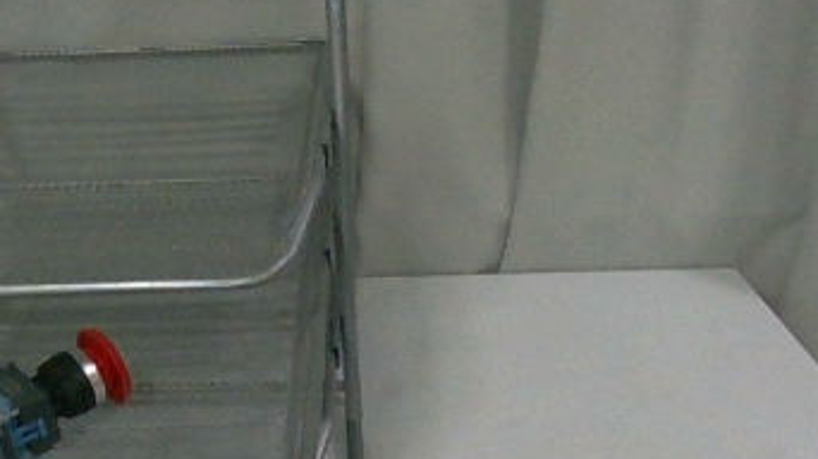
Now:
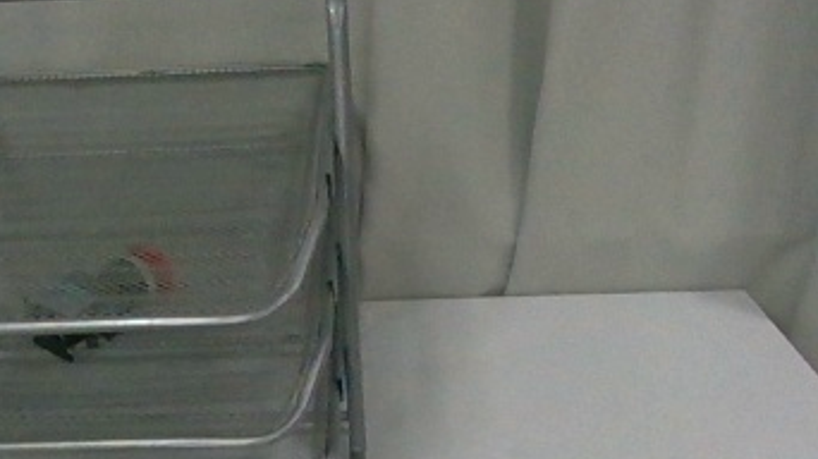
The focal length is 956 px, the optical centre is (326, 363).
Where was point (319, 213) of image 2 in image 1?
[316, 182]
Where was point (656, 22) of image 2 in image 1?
[649, 1]
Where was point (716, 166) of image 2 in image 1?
[707, 144]
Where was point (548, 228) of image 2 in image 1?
[542, 205]
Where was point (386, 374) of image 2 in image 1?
[381, 346]
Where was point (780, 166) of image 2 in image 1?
[770, 145]
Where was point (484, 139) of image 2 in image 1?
[479, 117]
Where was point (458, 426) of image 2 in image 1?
[451, 397]
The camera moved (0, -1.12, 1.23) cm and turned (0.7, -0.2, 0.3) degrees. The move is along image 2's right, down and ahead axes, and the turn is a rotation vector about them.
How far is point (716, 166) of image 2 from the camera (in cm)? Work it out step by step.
Match in image 1: (707, 144)
Lens distortion: small
Corrected for the turn = (707, 144) rotated by (-0.7, 0.2, -0.3) degrees = (709, 154)
Parallax in y = 154 − 166 = -12 px
Pixels from centre = 154 − 363 = -209 px
Depth = (focal length × move down − pixels from centre × move ahead) / parallax = (956 × (-1.12) − (-209) × 1.23) / (-12) = (-1070.72 − (-257.07)) / (-12) = -813.65 / (-12) = 67.8 cm
